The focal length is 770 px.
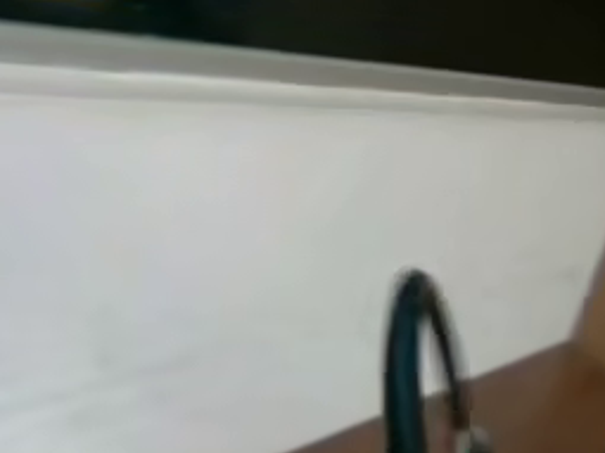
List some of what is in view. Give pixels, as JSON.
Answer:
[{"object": "black cable", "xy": [411, 399]}]

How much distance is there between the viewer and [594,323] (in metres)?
1.099

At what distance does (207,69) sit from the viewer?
0.531 metres

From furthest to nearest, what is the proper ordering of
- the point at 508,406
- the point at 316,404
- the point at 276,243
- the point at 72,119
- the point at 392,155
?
1. the point at 508,406
2. the point at 316,404
3. the point at 392,155
4. the point at 276,243
5. the point at 72,119

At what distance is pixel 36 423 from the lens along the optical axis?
1.796 ft

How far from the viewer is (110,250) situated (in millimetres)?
523

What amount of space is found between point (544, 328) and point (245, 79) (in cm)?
68.3

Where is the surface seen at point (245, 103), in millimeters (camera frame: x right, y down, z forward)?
(-35, -83, 542)

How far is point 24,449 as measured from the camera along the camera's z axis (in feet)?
1.811

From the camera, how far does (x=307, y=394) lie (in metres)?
0.740

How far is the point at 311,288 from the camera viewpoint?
676 millimetres

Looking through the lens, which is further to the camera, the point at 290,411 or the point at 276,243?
the point at 290,411

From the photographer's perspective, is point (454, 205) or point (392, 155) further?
point (454, 205)

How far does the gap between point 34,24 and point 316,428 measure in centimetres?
46.3

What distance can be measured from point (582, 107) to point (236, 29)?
0.466 meters

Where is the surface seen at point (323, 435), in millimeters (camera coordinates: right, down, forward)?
(24, 215, 792)

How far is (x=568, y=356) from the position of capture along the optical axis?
1093mm

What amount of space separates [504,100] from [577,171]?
0.215 m
